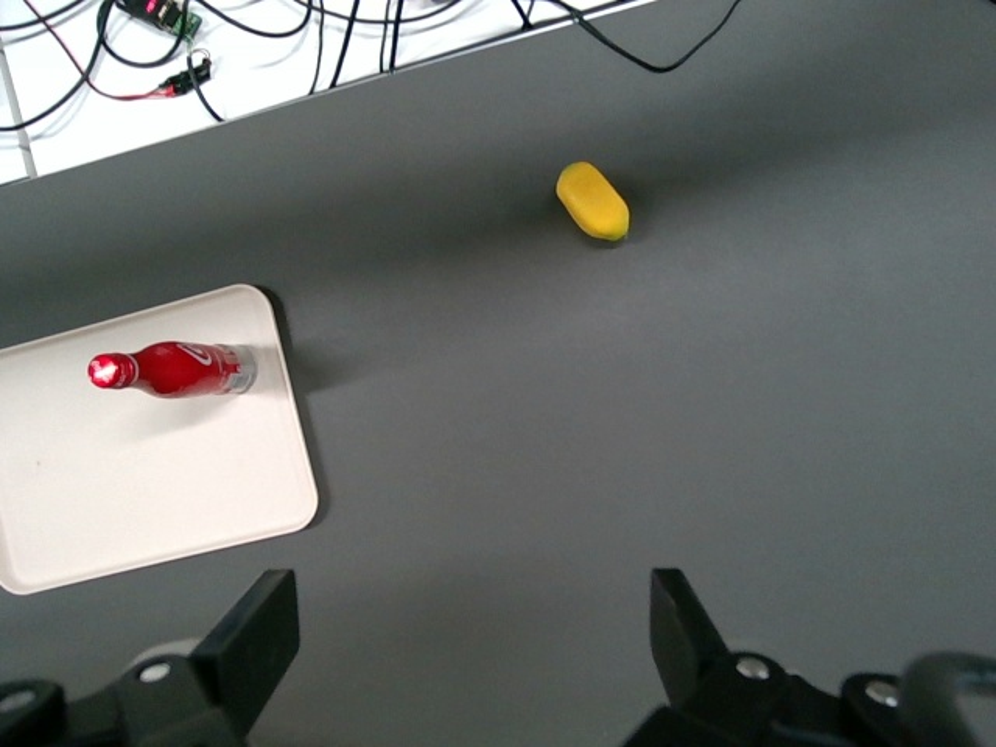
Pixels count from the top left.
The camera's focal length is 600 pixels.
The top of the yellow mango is 2 in above the table.
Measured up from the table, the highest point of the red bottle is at 7 in.
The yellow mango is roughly 2 in across.
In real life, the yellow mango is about 3 in long.
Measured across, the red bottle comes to 2 in.
